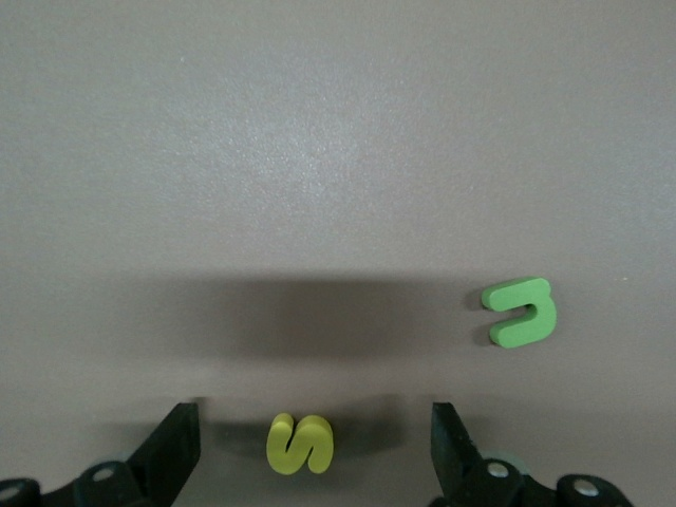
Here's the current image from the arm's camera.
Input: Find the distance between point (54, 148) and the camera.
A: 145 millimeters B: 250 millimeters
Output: A
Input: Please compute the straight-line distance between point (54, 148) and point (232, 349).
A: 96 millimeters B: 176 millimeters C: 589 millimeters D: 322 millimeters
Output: A
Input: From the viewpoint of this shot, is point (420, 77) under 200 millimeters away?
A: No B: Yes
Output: B
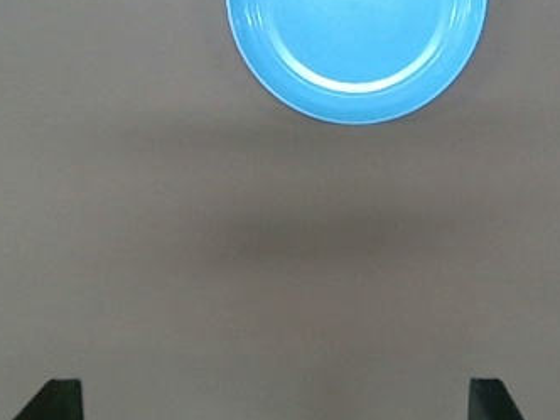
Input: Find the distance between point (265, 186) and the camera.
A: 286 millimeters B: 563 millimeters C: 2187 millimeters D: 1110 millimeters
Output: B
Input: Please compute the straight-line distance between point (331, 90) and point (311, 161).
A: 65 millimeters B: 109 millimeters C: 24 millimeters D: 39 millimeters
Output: A
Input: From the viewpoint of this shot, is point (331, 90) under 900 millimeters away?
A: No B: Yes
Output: B
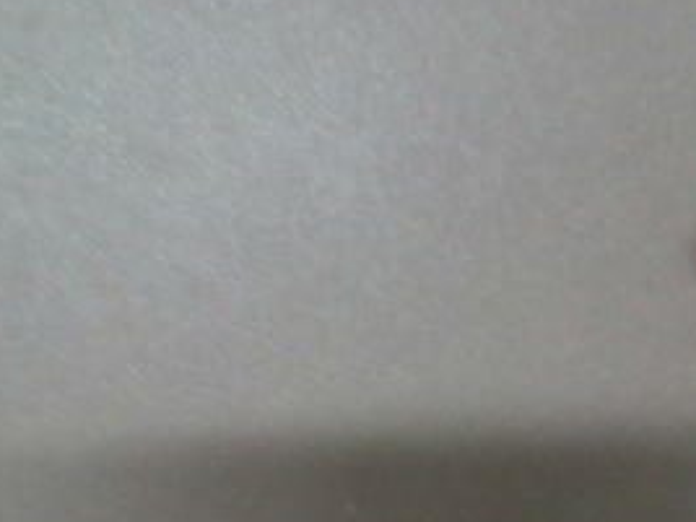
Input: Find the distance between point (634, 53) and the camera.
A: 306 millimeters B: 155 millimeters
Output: B
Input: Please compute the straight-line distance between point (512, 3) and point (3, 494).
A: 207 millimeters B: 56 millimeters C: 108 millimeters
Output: C
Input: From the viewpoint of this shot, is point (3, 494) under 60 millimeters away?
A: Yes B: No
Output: B
